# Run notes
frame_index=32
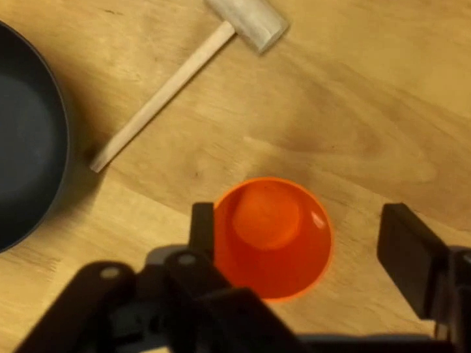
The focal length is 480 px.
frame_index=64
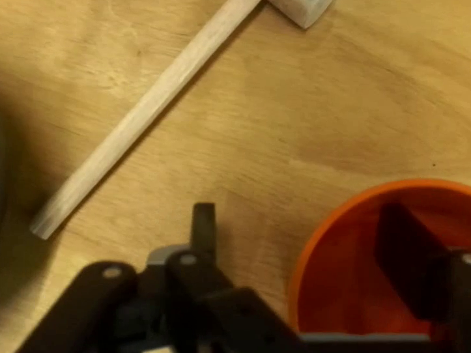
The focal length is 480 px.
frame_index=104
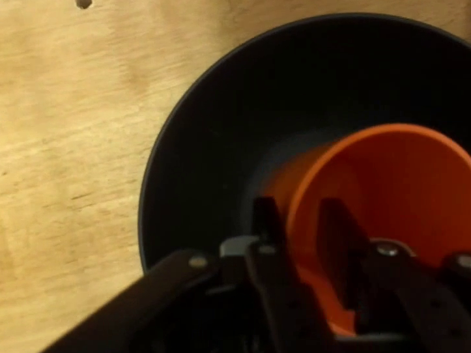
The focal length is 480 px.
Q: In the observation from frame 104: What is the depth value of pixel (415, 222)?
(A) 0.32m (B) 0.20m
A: (B)
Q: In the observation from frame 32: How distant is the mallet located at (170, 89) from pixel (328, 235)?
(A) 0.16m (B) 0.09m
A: (A)
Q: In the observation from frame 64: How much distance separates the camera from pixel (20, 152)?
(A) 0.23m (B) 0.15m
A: (A)
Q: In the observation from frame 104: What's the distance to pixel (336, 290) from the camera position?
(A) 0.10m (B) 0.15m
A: (B)
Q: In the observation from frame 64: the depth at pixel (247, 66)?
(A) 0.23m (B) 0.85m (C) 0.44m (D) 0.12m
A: (A)
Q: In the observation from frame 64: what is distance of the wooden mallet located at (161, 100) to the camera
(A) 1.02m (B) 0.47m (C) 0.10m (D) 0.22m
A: (D)
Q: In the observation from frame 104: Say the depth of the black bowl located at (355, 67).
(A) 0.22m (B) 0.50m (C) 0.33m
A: (A)
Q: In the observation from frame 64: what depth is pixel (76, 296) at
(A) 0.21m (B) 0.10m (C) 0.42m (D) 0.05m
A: (B)
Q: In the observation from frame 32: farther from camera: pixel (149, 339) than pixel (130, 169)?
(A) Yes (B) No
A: (B)
